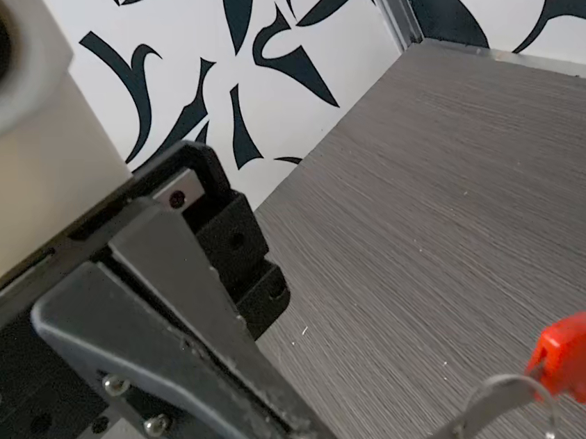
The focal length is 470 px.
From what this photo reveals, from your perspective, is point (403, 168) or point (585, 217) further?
point (403, 168)

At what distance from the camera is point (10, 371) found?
0.118 meters

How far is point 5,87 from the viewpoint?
0.099 m

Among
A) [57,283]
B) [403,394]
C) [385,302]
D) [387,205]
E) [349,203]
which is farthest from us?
[349,203]

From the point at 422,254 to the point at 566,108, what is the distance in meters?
0.193

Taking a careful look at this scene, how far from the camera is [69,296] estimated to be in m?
0.115

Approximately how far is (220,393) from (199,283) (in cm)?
2.8

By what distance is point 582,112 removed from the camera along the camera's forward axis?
447mm

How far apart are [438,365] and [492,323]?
5.4 centimetres

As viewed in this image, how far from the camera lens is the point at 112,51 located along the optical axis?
606mm

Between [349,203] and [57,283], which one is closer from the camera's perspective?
[57,283]

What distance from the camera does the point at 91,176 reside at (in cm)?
13.9

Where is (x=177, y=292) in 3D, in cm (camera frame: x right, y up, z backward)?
(-2.8, -1.7, -11.5)

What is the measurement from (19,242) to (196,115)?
0.566m

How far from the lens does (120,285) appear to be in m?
0.117

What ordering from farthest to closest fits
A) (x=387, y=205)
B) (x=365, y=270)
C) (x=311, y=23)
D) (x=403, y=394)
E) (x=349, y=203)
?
(x=311, y=23) → (x=349, y=203) → (x=387, y=205) → (x=365, y=270) → (x=403, y=394)

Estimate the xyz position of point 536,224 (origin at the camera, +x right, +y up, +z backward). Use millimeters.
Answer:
(214, -6, -405)

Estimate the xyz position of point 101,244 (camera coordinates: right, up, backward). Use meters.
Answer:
(-0.052, -0.007, -0.127)

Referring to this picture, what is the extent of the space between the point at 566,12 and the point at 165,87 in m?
0.475

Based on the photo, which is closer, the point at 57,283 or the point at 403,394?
the point at 57,283

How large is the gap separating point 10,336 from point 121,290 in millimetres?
30

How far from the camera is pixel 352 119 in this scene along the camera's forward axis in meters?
0.675

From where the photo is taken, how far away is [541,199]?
0.419 meters
